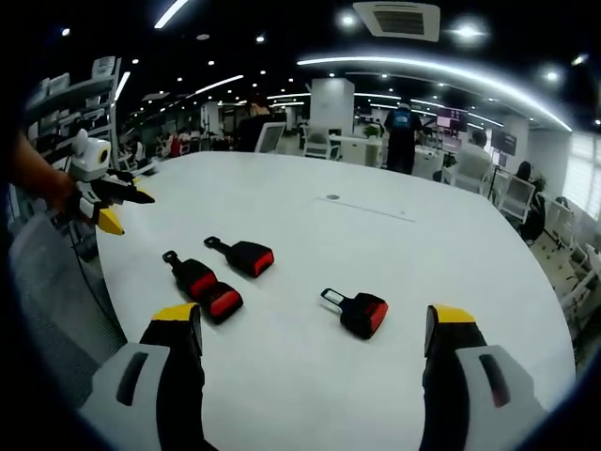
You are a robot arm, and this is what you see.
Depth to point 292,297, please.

26.3 centimeters

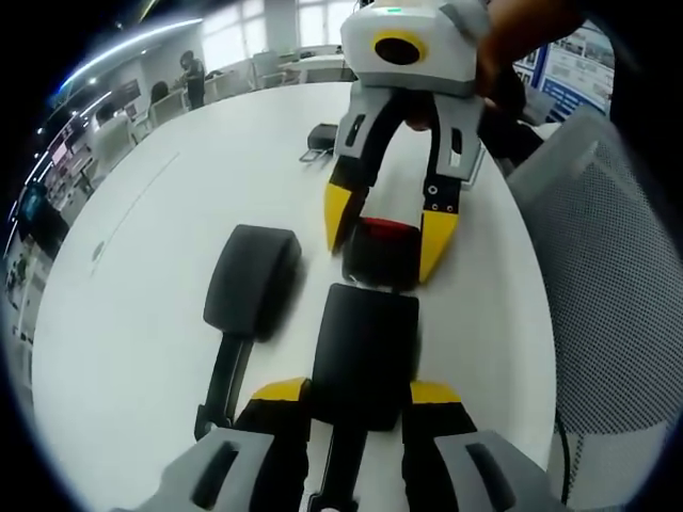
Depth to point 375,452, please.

10.0 centimeters

